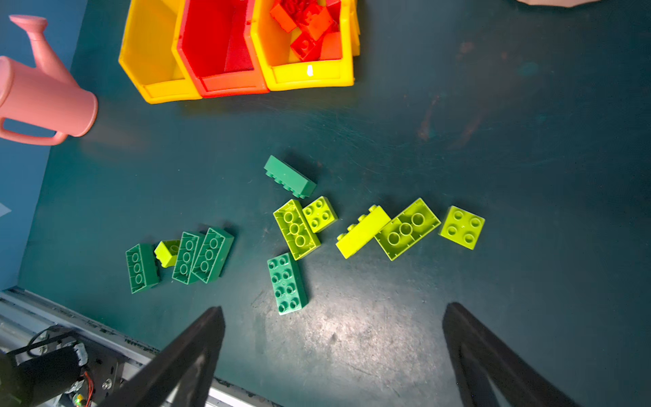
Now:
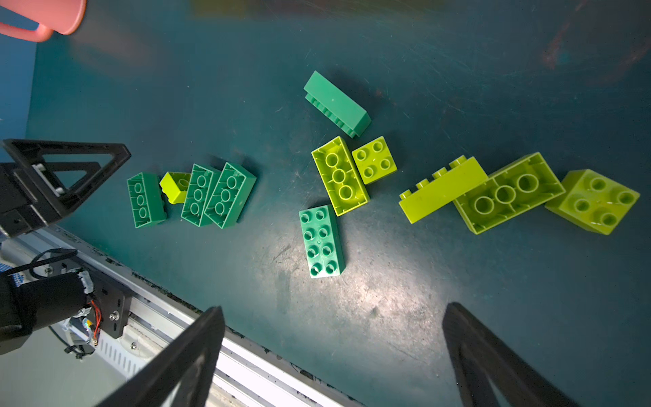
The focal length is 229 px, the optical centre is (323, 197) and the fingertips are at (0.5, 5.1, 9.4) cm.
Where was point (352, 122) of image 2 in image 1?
[299, 189]
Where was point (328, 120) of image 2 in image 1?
[283, 188]
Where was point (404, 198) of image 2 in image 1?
[340, 239]
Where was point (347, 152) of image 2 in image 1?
[298, 210]
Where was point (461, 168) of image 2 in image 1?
[373, 214]
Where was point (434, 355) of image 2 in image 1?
[383, 368]
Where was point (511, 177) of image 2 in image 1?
[409, 216]
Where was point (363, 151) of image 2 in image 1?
[310, 208]
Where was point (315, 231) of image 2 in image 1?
[280, 274]
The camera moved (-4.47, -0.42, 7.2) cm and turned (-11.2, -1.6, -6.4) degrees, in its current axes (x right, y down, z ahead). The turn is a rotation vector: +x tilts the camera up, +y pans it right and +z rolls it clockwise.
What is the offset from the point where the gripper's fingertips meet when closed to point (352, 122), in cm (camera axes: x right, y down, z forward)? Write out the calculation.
Same point in image 1: (299, 189)
Lens distortion: small
With the camera's turn undone = (299, 189) rotated by (11.2, 1.6, 6.4) degrees = (308, 141)
Parallax in x = 308 − 352 = -44 px
Pixels from centre = 308 − 323 = -15 px
Depth = (focal length × move right − pixels from centre × move ahead) / parallax = (229 × (-4.47) − (-15) × 7.2) / (-44) = (-1023.63 − (-108)) / (-44) = -915.63 / (-44) = 20.8 cm
Right of the camera ≈ 2.7 cm
Down from the camera ≈ -6.3 cm
Offset = (right, down, depth) − fingertips = (2.7, -6.3, 20.8) − (0.5, 5.1, 9.4) = (2.2, -11.4, 11.4) cm
Is that point where the fingertips would close? no
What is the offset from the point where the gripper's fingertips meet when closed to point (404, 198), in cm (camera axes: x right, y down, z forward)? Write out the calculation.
Same point in image 1: (340, 239)
Lens distortion: small
With the camera's turn undone = (340, 239) rotated by (11.2, 1.6, 6.4) degrees = (344, 196)
Parallax in x = 344 − 404 = -60 px
Pixels from centre = 344 − 323 = 21 px
Depth = (focal length × move right − pixels from centre × move ahead) / parallax = (229 × (-4.47) − 21 × 7.2) / (-60) = (-1023.63 − 151.2) / (-60) = -1174.83 / (-60) = 19.6 cm
Right of the camera = (x − centre x) × depth / focal length = (404 − 323) × 19.6 / 229 = 6.9 cm
Down from the camera = (y − centre y) × depth / focal length = (198 − 197) × 19.6 / 229 = 0.1 cm
Offset = (right, down, depth) − fingertips = (6.9, 0.1, 19.6) − (0.5, 5.1, 9.4) = (6.4, -5.0, 10.2) cm
Is that point where the fingertips would close? no
